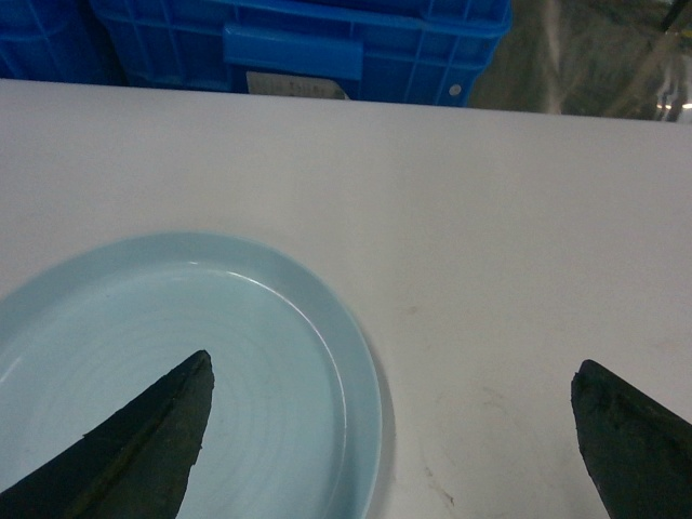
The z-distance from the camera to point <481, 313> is 24 cm.
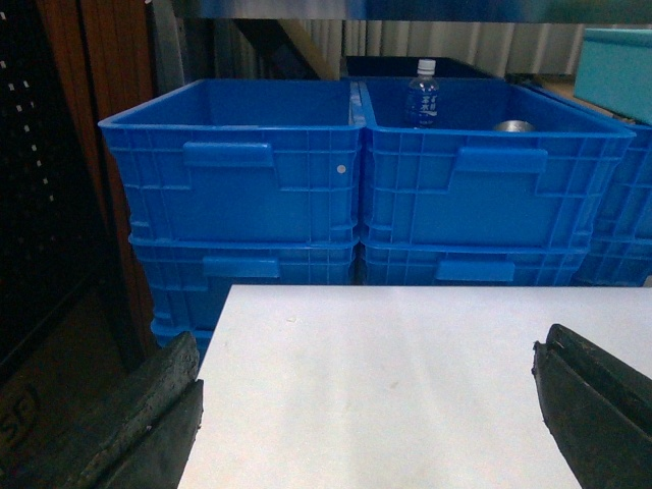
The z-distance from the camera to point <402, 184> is 51 cm.
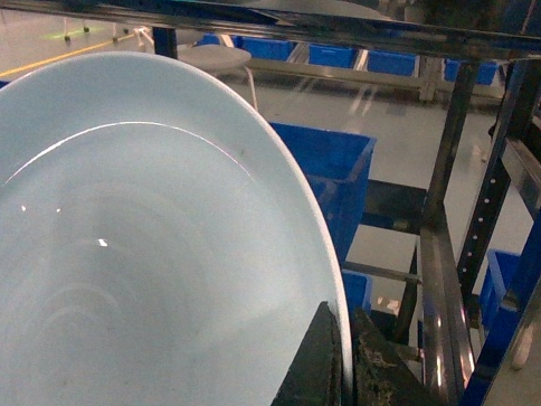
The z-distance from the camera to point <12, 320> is 15 cm.
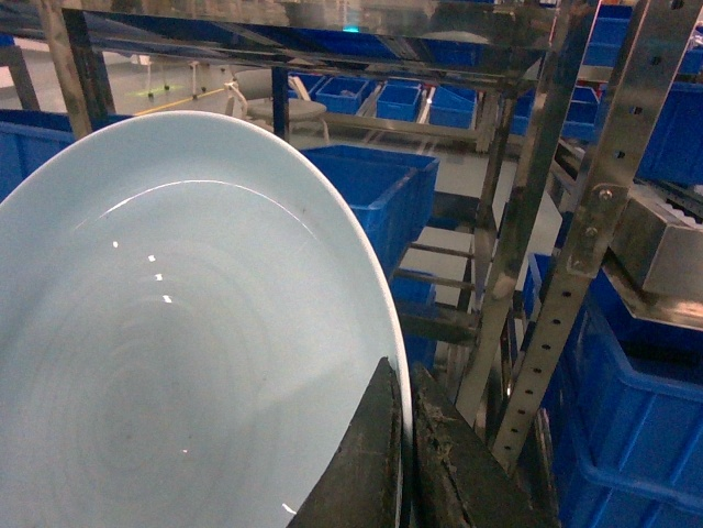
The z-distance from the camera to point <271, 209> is 13 cm.
